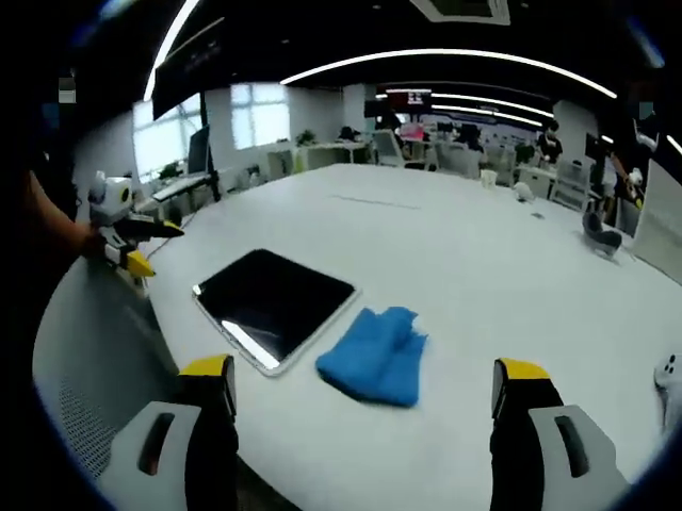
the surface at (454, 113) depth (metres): 4.4
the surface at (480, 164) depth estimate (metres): 1.9
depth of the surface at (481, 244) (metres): 0.4
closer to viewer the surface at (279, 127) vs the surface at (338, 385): surface at (338, 385)
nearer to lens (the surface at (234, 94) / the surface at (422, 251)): surface at (422, 251)
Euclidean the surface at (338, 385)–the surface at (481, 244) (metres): 0.4
